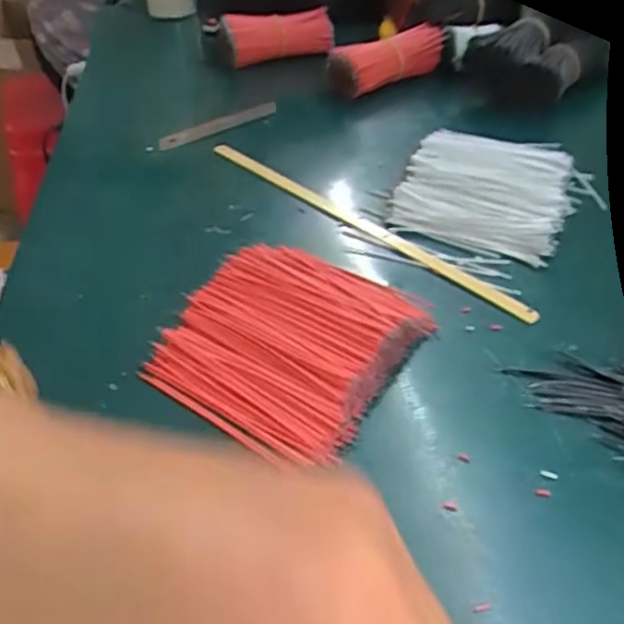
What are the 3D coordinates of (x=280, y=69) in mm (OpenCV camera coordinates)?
(-27, -206, 530)

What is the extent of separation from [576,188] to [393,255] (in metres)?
0.126

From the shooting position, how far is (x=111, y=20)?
0.664m

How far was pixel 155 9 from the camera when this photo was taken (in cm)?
60.2

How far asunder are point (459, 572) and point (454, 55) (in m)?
0.399

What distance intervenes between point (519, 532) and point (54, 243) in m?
0.305

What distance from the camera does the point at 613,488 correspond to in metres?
0.211

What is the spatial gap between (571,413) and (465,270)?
0.308 ft

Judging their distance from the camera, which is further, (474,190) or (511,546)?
(474,190)

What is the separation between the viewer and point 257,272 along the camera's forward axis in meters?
0.272

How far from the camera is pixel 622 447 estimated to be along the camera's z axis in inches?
8.75

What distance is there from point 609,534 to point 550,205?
18.1 cm

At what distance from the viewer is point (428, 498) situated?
0.676 feet

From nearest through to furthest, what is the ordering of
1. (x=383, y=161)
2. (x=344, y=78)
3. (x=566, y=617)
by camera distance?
(x=566, y=617)
(x=344, y=78)
(x=383, y=161)

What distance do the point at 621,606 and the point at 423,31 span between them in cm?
41.4

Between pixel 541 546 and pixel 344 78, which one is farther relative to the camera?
pixel 344 78

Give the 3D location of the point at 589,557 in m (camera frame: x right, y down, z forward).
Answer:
(0.086, 0.076, 0.193)

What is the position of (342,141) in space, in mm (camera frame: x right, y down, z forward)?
(23, -131, 479)

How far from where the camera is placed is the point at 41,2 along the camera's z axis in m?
1.043

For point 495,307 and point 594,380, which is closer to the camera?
point 594,380

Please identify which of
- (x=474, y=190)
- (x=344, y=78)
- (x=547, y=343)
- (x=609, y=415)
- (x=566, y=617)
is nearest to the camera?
(x=566, y=617)

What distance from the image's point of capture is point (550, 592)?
185 millimetres

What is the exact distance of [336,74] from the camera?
1.497 feet
